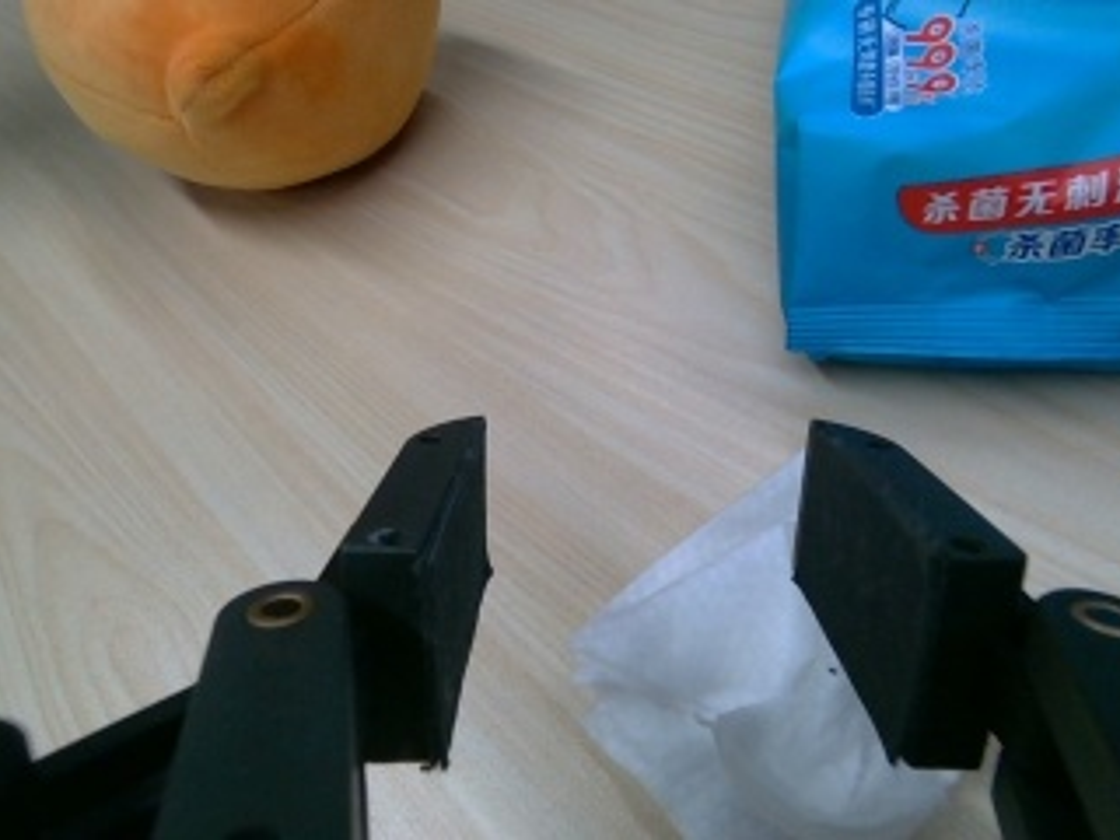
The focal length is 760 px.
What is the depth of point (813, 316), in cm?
17.0
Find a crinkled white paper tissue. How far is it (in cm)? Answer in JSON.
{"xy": [726, 715], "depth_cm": 12.3}
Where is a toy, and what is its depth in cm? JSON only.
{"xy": [253, 92], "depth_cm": 22.4}
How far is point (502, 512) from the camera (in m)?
0.186
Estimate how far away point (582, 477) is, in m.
0.187
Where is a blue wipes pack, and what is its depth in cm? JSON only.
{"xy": [1048, 148], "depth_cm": 13.8}
